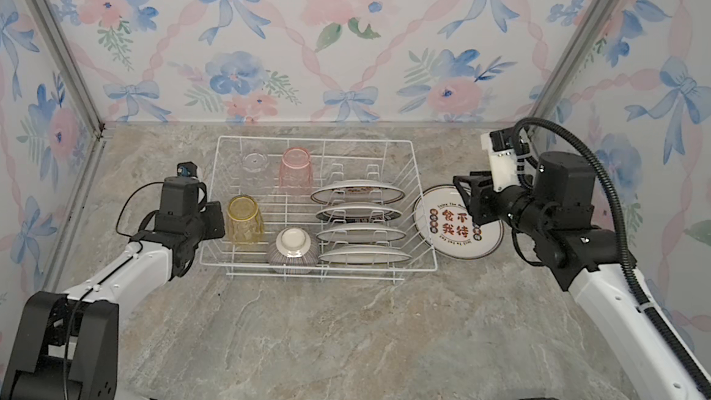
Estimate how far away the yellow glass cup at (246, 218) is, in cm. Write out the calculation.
Actual size ≈ 10.5 cm
Edge pixels: (246, 192), (246, 243)
Size in pixels = 243 − 192 = 51 px
Focal length ≈ 460 px
Distance = focal length × actual size ÷ size in pixels = 460 × 10.5 ÷ 51 = 94.7 cm
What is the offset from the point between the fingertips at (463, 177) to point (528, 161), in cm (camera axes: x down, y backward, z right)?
-2.5, 14.0, 3.9
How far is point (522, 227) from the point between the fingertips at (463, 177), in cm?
16.4
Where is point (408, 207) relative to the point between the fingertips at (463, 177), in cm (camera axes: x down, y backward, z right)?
6.7, -19.0, -4.6
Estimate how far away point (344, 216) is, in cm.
97.5
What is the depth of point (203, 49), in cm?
108.5
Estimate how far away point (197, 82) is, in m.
1.160
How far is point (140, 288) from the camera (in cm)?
56.7
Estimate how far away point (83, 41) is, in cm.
106.4
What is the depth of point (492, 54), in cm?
110.1
